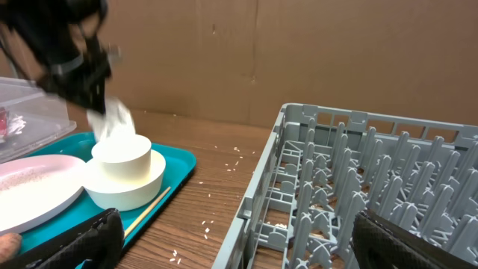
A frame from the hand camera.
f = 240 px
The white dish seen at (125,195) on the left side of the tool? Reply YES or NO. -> YES
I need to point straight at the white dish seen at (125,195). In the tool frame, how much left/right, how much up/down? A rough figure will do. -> 15 cm left and 14 cm down
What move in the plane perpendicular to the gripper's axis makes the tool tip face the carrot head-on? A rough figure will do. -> 25 cm left and 15 cm down
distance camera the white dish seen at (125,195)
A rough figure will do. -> 32 cm
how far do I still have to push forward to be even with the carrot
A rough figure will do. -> 12 cm
